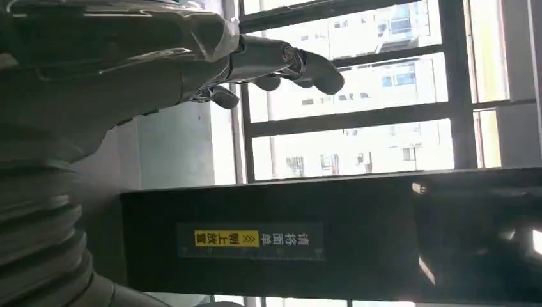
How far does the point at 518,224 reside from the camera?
11.44 inches

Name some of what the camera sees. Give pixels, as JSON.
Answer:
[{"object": "black post", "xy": [320, 237]}]

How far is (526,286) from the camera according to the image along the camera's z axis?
29.1 cm

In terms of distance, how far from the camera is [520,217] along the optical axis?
290 mm
